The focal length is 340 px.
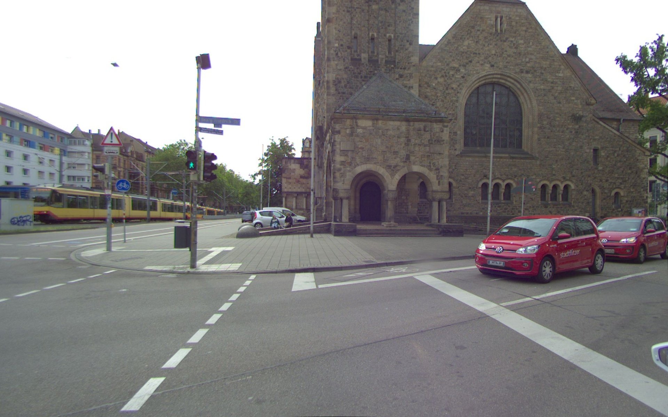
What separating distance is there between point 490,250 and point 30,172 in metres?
91.3

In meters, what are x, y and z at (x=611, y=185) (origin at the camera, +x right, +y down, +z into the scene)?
(24.89, -2.26, 31.04)

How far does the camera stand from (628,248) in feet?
35.2

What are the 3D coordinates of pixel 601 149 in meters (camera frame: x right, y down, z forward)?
(23.92, -5.36, 30.91)

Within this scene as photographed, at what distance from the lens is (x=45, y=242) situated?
1534cm

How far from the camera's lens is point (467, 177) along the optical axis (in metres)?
28.3

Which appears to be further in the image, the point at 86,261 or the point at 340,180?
the point at 340,180

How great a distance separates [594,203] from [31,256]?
127 ft

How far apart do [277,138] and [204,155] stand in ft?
141

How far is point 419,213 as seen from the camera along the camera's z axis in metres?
27.8

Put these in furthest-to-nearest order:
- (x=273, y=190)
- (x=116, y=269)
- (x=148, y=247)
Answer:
(x=273, y=190) > (x=148, y=247) > (x=116, y=269)

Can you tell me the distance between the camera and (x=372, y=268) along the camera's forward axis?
9603 mm

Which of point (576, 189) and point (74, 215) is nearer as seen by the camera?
point (576, 189)

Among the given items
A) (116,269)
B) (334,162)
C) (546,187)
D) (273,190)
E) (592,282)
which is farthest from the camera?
(273,190)

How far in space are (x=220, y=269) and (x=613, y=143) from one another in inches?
1437

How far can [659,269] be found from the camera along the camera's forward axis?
8.93 m

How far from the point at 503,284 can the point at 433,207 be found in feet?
44.9

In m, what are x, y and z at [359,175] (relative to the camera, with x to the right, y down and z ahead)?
(1.75, -2.56, 25.91)

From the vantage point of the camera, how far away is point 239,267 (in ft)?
31.1

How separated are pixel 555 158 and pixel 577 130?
3.03 metres

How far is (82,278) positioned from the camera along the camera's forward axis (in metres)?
7.75

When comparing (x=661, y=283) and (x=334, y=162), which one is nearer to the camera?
(x=661, y=283)

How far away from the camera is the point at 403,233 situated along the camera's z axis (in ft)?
61.2
